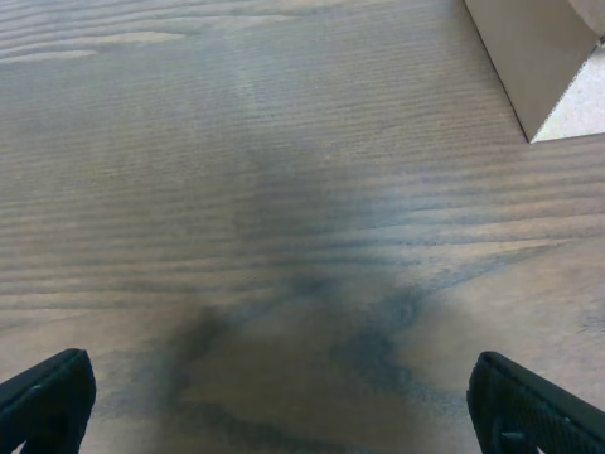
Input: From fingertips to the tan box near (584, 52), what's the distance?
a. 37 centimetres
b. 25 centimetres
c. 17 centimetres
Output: c
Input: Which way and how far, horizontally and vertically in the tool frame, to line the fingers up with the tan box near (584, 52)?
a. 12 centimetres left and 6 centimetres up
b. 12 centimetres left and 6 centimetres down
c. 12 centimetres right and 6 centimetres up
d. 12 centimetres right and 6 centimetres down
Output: c
